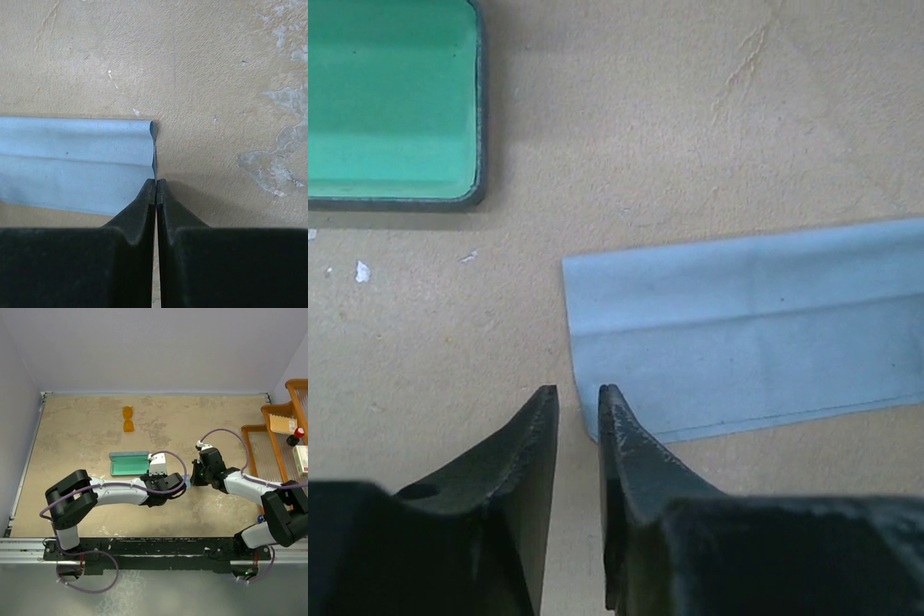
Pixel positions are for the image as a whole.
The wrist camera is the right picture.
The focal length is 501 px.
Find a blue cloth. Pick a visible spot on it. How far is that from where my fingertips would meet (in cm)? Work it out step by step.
Where the fingertips would meet: pixel (578, 396), depth ≈ 14.8 cm
Blue cloth: pixel (754, 327), depth ≈ 17.8 cm
Forward = object depth - fingertip depth = 17.8 - 14.8 = 3.0 cm
Right of the fingertips ≈ 6.1 cm
Down from the fingertips ≈ -1.9 cm
Total distance = √(forward² + right² + down²) = √(3.0² + 6.1² + (-1.9)²) = 7.1 cm
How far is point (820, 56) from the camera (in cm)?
17.9
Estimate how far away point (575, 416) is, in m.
0.175
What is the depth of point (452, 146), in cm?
16.9
